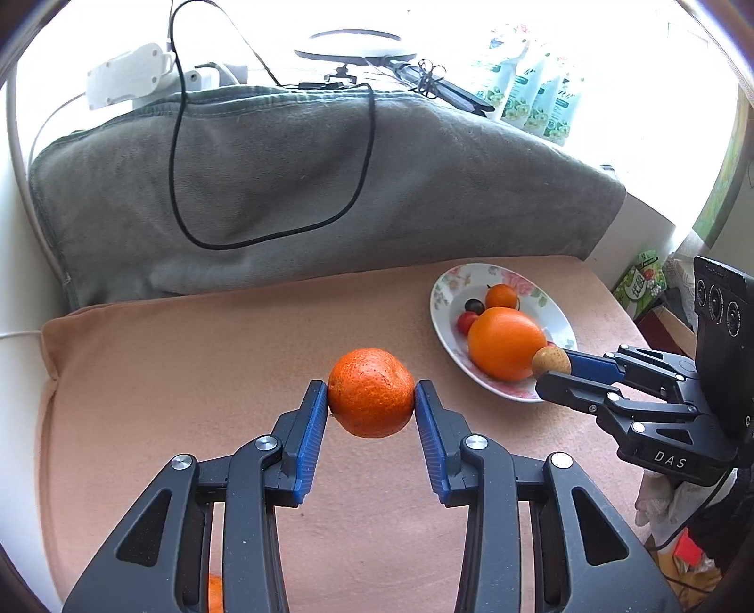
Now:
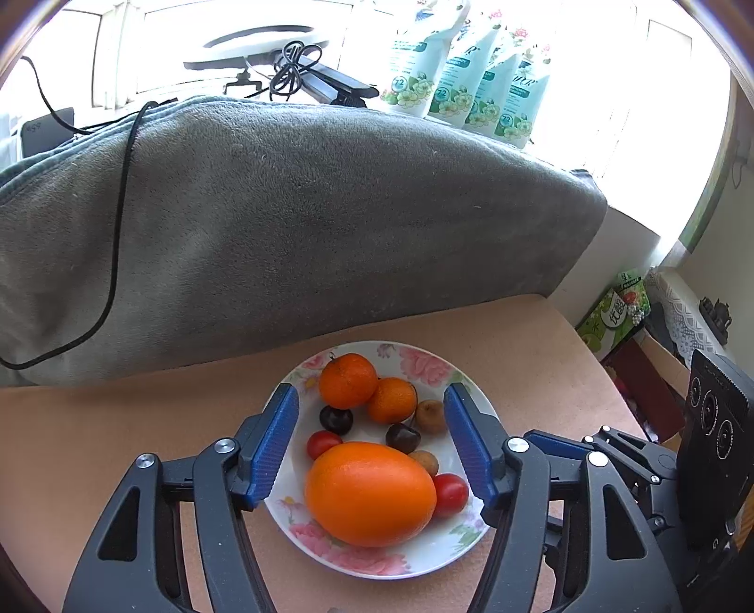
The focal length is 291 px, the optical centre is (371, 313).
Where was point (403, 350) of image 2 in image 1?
[503, 271]
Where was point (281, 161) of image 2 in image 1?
[464, 142]
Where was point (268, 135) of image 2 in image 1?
[457, 126]
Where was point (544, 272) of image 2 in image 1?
[582, 239]
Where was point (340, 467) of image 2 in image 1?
[498, 313]
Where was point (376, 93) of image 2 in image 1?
[492, 109]
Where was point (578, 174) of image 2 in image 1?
[605, 167]
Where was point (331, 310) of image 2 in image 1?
[464, 239]
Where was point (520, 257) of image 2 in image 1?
[567, 223]
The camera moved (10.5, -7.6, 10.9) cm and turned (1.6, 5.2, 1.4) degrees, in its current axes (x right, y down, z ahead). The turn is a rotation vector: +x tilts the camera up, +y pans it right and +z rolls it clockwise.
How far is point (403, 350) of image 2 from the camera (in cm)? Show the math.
In image 1: (503, 271)
Lens distortion: too large to triangulate
Estimated depth ≈ 23.7 cm
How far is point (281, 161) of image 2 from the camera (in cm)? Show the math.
In image 1: (464, 142)
Lens distortion: too large to triangulate
Estimated depth ≈ 12.6 cm
